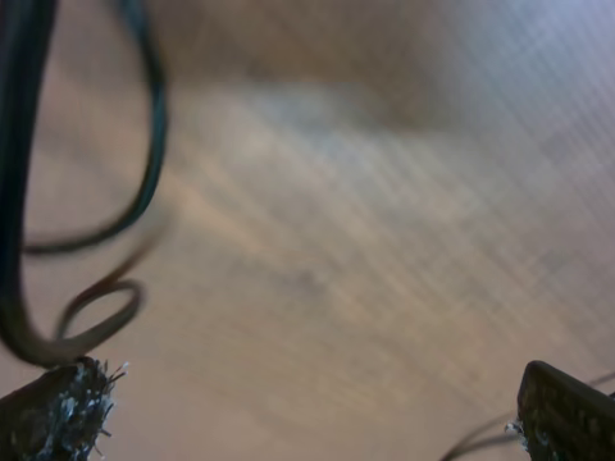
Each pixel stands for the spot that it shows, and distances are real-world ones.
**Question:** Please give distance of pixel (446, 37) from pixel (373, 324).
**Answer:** 0.132 meters

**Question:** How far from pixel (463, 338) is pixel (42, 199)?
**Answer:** 0.194 meters

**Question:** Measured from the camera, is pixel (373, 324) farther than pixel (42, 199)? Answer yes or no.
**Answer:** yes

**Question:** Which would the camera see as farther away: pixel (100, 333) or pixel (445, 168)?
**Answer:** pixel (100, 333)

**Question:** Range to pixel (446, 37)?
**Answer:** 0.110 meters

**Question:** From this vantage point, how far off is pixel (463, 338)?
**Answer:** 0.201 meters

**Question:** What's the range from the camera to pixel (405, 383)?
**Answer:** 0.234 meters

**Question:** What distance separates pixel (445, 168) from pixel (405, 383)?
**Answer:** 0.145 meters

